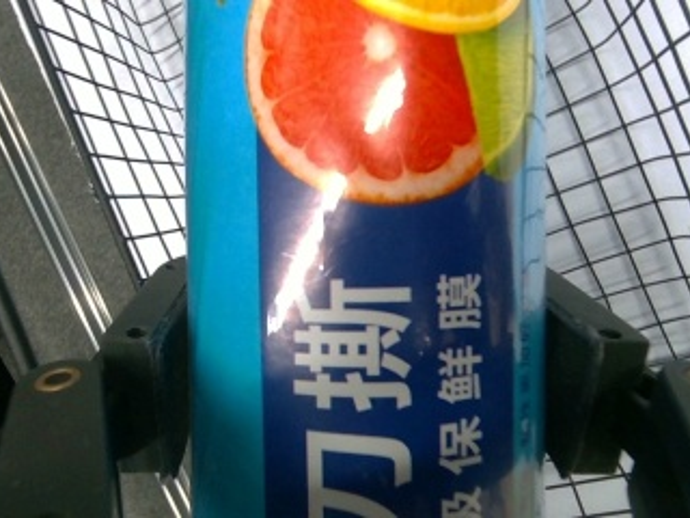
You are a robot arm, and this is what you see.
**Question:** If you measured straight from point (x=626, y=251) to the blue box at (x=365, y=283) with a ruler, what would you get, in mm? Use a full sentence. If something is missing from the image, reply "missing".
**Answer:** As the crow flies, point (x=626, y=251) to the blue box at (x=365, y=283) is 148 millimeters.

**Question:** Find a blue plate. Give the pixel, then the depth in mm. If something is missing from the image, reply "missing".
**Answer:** missing

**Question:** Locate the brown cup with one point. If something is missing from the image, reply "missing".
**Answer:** missing

